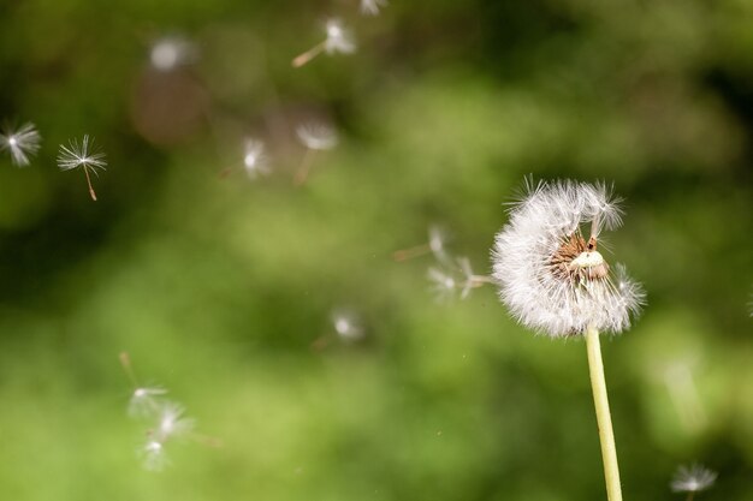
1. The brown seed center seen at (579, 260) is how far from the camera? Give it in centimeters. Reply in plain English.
The z-distance from the camera to the brown seed center seen at (579, 260) is 35.0 cm.
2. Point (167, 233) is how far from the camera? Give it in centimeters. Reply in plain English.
The z-distance from the camera to point (167, 233) is 44.7 cm.
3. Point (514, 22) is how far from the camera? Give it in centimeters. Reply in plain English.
The z-distance from the camera to point (514, 22) is 44.9 cm.
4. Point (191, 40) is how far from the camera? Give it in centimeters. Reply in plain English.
The z-distance from the camera to point (191, 40) is 45.3 cm.
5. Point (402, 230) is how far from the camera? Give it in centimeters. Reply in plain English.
The z-distance from the camera to point (402, 230) is 44.7 cm.
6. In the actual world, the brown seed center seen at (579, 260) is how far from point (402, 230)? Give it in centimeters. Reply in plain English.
Measured in 3D, the distance from the brown seed center seen at (579, 260) to point (402, 230) is 10.8 cm.
